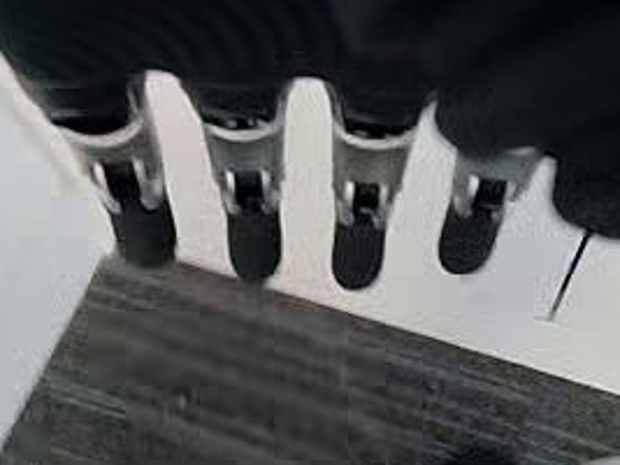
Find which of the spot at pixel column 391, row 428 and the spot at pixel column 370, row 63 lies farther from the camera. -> The spot at pixel column 391, row 428
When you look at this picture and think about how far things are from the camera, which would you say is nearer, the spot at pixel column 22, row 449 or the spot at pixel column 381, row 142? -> The spot at pixel column 381, row 142
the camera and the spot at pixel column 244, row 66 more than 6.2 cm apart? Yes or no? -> Yes
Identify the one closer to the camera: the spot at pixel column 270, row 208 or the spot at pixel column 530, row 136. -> The spot at pixel column 530, row 136
